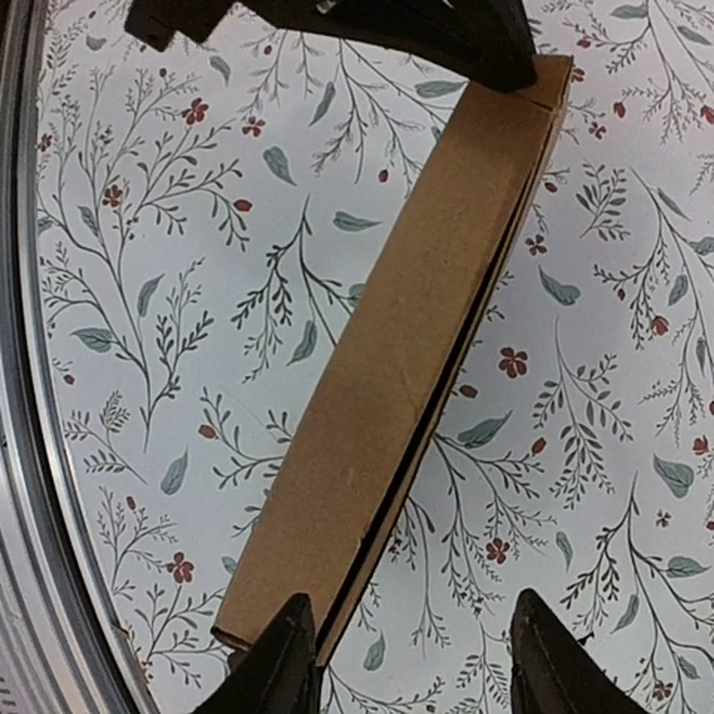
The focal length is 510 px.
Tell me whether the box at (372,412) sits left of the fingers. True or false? true
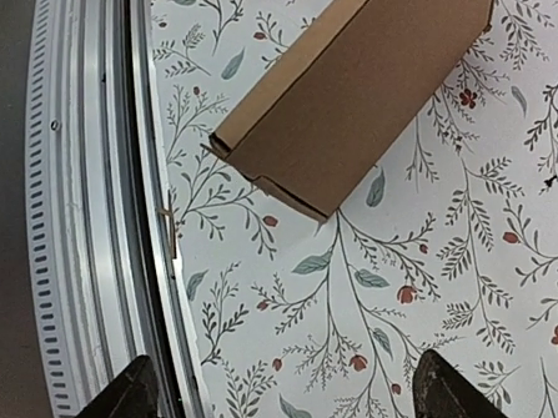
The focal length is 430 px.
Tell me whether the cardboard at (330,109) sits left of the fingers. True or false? false
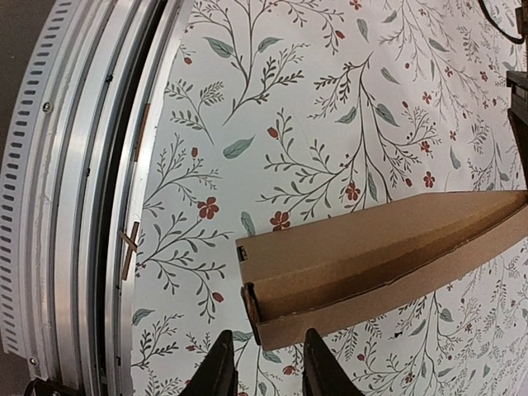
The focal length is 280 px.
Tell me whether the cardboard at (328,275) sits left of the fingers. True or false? false
